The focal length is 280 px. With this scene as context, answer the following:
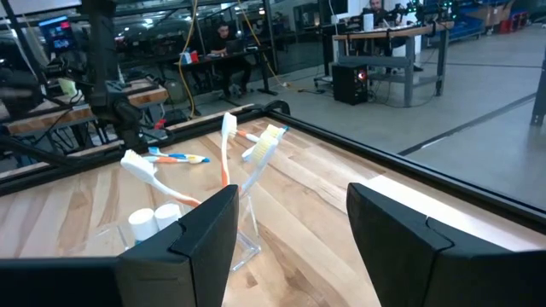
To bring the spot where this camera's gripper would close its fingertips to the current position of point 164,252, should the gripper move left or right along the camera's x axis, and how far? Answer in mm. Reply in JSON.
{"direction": "left", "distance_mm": 33}

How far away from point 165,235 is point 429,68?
13.297 ft

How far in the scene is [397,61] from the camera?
9.954ft

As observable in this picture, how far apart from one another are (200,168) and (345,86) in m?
3.223

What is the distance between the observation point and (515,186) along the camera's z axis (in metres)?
1.636

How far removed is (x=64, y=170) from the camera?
2.077ft

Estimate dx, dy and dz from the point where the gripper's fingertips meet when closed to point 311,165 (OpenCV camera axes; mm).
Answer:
(63, 4, 393)

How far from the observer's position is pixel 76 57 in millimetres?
1635

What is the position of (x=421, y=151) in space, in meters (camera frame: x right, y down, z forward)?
(1.183, -0.007, 2.181)

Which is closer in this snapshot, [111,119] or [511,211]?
[511,211]

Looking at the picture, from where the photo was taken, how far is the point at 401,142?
7.719 feet

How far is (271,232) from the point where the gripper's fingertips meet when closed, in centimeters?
25.9

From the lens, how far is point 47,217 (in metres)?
0.475

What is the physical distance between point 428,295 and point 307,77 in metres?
4.996

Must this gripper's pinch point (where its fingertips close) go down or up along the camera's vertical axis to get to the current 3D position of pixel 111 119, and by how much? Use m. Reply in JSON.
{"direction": "up", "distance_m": 0.093}

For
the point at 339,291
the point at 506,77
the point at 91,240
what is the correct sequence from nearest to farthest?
the point at 339,291 < the point at 91,240 < the point at 506,77

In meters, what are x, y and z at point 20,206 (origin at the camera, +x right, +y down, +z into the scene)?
(-0.481, 0.105, 0.530)

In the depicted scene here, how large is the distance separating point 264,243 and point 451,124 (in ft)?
9.031

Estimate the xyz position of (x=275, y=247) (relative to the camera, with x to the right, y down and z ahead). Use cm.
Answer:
(0.5, 11.3, 32.8)

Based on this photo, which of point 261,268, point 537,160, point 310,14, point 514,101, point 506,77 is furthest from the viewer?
point 310,14

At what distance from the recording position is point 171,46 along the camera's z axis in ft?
12.487

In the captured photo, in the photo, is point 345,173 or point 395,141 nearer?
point 345,173

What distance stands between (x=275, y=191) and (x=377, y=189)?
0.153 m

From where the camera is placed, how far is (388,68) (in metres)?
3.437

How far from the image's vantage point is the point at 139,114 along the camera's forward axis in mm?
665

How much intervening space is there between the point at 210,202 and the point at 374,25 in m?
3.876

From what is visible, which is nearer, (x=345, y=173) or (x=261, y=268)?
(x=261, y=268)
